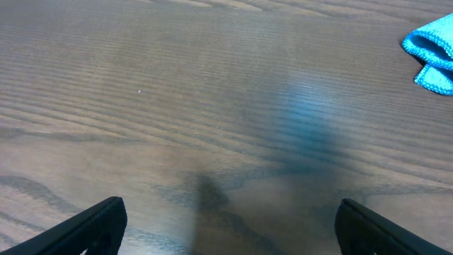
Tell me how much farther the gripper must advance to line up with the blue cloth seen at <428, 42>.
15.4 centimetres
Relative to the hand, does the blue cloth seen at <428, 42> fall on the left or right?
Right
